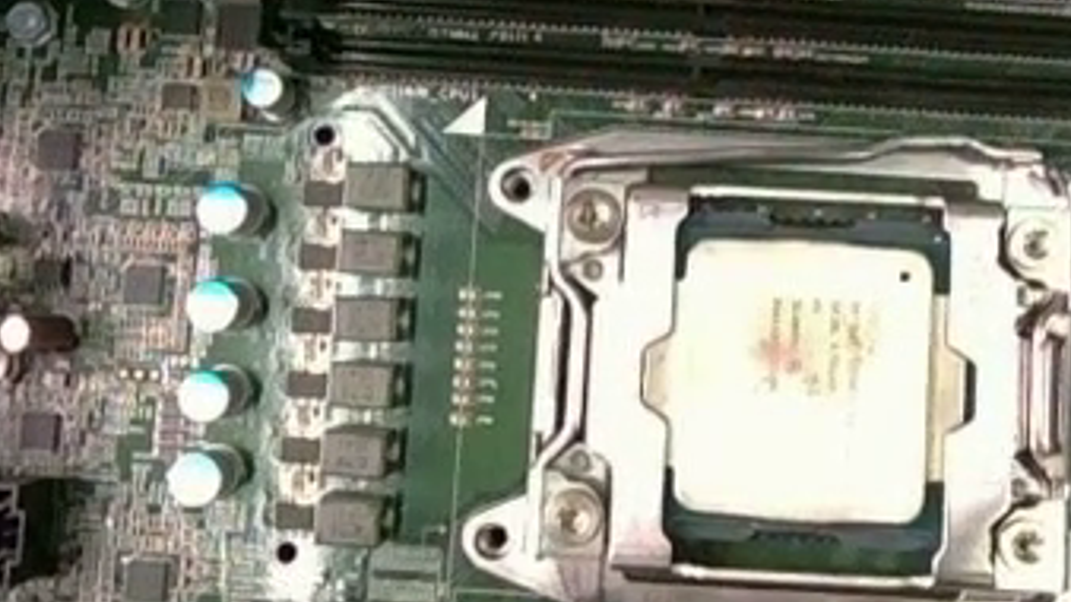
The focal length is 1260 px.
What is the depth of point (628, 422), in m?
0.192
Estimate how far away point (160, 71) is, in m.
0.204
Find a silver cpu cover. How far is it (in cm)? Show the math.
Location: (809, 337)
Edges: (539, 372), (1068, 390)
Apparent span = √((1068 − 539)² + (390 − 372)²) = 529 px
Real span ≈ 8.2 cm
Depth = focal length × real span ÷ apparent span = 1260 × 8.2 ÷ 529 = 19.5 cm
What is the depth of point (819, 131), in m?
0.202
